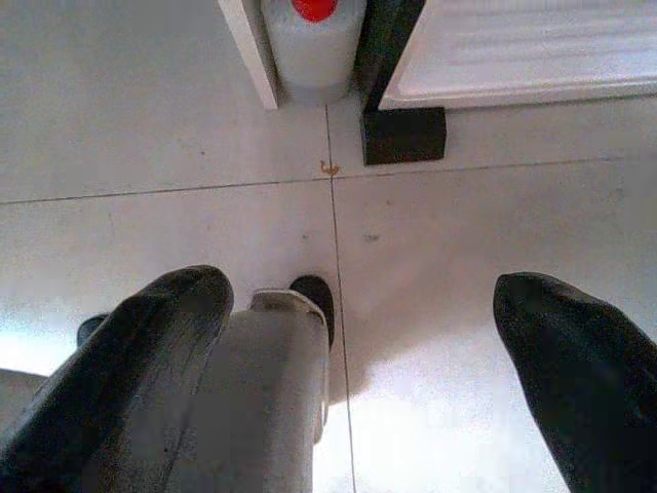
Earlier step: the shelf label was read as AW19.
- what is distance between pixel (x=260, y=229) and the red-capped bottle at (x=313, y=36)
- 28.4 cm
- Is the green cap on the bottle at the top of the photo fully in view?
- The cap on that bottle is red, not green, and its top edge is cut off by the photo.
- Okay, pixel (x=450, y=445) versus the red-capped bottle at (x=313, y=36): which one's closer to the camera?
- the red-capped bottle at (x=313, y=36)
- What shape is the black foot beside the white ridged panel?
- A rectangular block
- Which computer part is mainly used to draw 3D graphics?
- The graphics card (GPU)
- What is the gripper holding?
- The gripper isn't holding anything, as its dark jaws are open and apart.
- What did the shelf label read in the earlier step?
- The shelf label read AW19.
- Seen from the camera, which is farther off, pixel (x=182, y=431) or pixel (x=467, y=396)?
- pixel (x=467, y=396)
